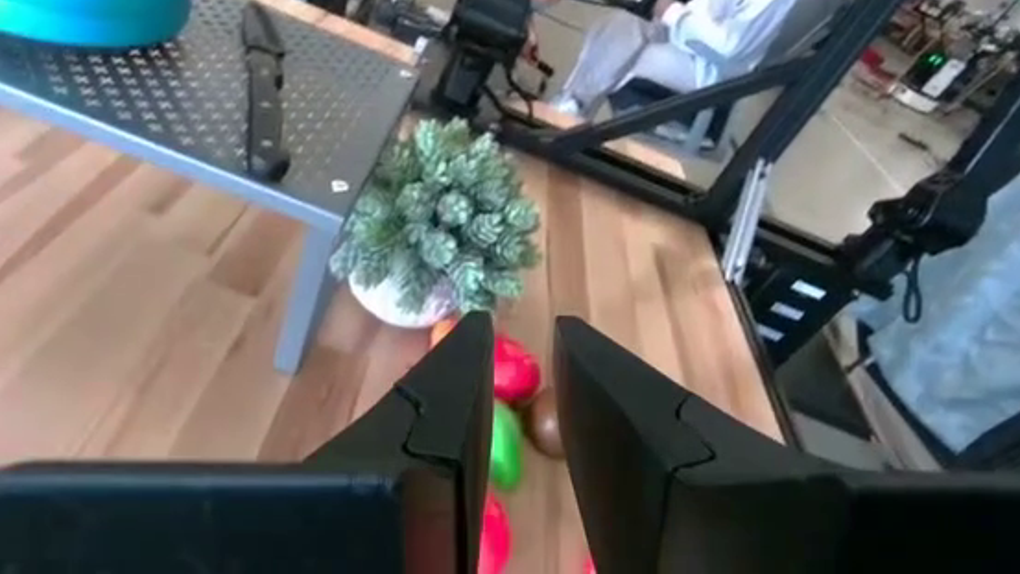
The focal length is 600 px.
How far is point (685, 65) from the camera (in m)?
2.06
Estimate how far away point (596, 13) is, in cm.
204.0
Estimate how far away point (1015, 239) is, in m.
1.91
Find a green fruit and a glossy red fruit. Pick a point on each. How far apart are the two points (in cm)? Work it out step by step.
Green fruit: at (508, 434), depth ≈ 37.9 cm
Glossy red fruit: at (515, 364), depth ≈ 42.3 cm
Gap in the image plane ≈ 3.7 cm
Depth gap = 42.3 - 37.9 = 4.4 cm
Straight-line distance = sqrt(gap in the image plane^2 + depth gap^2) = sqrt(3.7^2 + 4.4^2) = 5.7 cm
